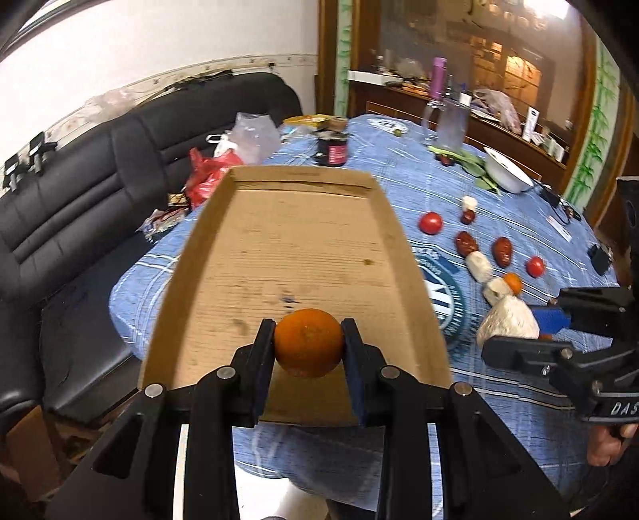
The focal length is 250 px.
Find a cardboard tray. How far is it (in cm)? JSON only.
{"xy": [280, 241], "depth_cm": 26.6}
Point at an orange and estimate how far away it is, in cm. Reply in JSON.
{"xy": [309, 342], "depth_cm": 9.9}
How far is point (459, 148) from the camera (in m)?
0.490
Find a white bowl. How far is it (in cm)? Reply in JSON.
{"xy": [504, 172], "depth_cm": 38.3}
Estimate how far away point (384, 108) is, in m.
1.072
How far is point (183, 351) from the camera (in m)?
0.171
